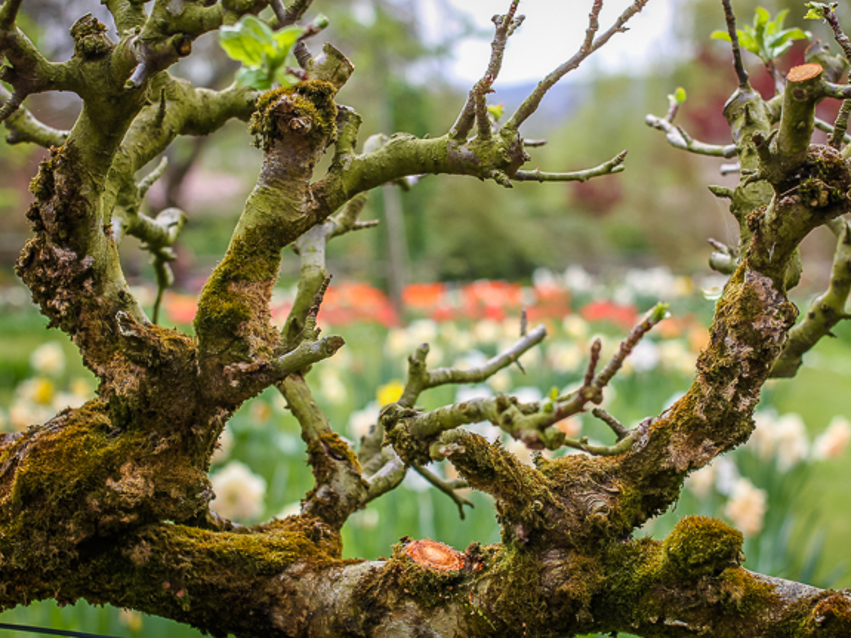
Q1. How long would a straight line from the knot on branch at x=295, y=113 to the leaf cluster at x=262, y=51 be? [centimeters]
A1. Approx. 12.9 centimeters

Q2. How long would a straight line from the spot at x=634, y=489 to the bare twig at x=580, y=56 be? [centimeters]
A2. Approx. 25.9 centimeters

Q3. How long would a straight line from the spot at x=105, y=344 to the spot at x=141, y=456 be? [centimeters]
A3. Approx. 7.7 centimeters

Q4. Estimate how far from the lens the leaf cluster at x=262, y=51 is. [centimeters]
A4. Approx. 42.8 centimeters

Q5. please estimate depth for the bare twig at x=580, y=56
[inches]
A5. Approx. 21.4 inches

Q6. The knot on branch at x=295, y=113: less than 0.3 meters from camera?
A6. No

